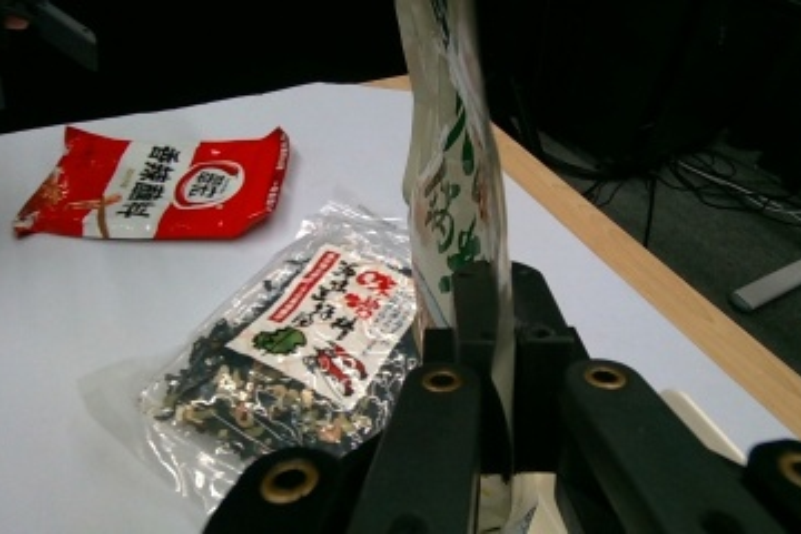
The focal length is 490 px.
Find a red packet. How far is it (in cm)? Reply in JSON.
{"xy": [127, 190], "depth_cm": 44.8}
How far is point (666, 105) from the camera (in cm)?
152.5
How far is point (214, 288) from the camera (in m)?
0.389
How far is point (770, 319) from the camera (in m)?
1.365
